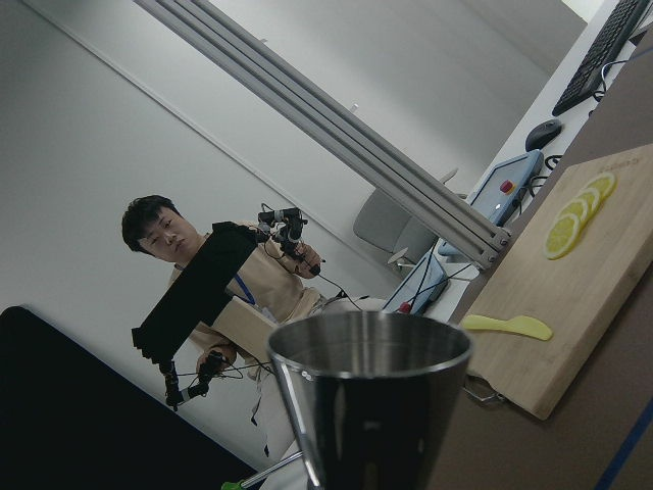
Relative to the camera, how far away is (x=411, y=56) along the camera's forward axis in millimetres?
2802

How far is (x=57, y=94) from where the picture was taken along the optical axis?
2.50 m

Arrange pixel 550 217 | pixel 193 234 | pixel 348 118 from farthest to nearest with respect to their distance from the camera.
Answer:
pixel 193 234 → pixel 348 118 → pixel 550 217

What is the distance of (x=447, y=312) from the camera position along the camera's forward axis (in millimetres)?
1041

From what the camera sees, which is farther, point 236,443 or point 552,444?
point 236,443

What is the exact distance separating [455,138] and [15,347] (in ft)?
8.58

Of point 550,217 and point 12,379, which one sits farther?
point 12,379

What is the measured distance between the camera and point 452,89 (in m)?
2.83

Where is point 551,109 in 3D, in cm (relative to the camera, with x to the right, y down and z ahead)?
(62.3, -38.3, 131.6)

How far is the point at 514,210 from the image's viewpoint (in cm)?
106.9

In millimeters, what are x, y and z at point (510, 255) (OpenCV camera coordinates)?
(254, 11, 657)

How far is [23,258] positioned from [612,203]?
2672mm

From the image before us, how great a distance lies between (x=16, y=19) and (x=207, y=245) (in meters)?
2.15

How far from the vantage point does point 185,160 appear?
2576mm

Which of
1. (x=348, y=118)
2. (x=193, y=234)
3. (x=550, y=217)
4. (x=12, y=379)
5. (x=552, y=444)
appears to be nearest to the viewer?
(x=552, y=444)

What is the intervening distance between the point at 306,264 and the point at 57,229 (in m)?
1.54

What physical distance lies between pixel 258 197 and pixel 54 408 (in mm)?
1468

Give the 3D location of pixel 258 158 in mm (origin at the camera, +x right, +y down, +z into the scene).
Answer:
(-380, -493, 2634)

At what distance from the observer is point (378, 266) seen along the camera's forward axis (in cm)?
271.3

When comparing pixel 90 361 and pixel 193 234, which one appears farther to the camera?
pixel 90 361

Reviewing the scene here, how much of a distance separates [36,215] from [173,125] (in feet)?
2.78

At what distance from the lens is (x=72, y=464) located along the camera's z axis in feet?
7.59

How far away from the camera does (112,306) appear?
2.47 meters
